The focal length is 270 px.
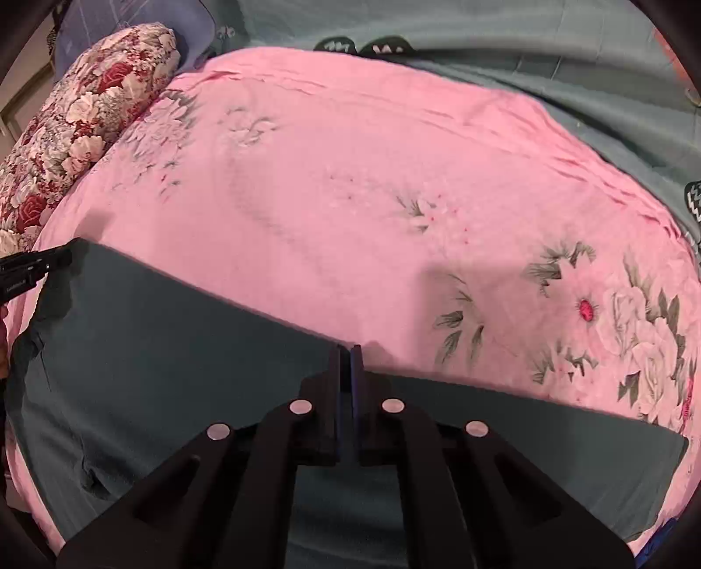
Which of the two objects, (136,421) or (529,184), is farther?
(529,184)

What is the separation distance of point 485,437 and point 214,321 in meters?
0.143

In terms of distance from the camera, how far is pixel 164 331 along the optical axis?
139 millimetres

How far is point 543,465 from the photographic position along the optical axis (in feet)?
0.305

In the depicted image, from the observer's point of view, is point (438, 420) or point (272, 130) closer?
point (438, 420)

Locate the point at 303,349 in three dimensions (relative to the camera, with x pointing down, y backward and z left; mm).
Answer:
(32, -132, 22)

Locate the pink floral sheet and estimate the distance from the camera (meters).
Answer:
(373, 197), 0.172 meters

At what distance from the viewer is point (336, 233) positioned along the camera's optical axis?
16.2cm

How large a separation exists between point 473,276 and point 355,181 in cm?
10.2

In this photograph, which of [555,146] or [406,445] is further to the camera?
[555,146]

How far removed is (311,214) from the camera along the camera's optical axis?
170 mm

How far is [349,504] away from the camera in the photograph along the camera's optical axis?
0.319 ft

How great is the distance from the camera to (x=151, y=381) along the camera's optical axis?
0.411 feet

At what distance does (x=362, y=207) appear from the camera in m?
0.169

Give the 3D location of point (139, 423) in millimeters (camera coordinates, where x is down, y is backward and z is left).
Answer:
(86, -114, 129)

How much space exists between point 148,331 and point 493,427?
0.210 meters

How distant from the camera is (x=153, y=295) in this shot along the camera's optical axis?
0.491 feet

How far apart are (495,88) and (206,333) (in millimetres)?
338
